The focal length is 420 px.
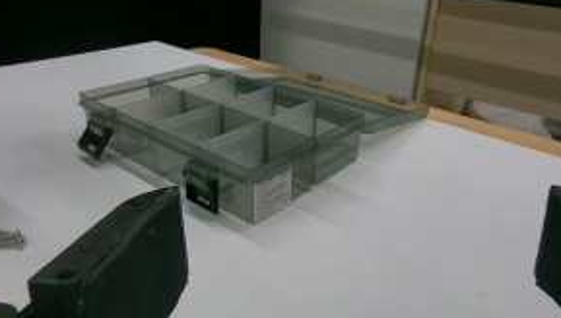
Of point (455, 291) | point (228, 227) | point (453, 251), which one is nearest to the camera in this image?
point (455, 291)

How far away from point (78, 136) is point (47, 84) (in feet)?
0.543

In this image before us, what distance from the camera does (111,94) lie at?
0.373 metres

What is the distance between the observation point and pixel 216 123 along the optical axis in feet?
1.114

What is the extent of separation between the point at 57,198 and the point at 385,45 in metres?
1.390

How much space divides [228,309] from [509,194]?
0.221 m

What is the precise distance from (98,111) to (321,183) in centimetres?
17.7

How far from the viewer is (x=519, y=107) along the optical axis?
4.148 ft

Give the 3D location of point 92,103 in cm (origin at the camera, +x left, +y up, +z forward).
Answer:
(14.2, 4.2, 34.0)

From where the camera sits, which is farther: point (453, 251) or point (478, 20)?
point (478, 20)

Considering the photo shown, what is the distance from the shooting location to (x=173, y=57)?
2.063 feet

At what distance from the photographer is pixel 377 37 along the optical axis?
59.64 inches

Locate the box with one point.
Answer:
[226,130]

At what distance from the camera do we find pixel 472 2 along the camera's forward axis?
1.259m

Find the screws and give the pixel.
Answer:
(0, 235)

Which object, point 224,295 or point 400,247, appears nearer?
point 224,295

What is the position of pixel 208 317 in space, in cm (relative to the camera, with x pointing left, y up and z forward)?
(3.3, -7.5, 20.0)

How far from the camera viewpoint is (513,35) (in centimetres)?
121.1

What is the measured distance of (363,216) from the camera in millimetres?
274
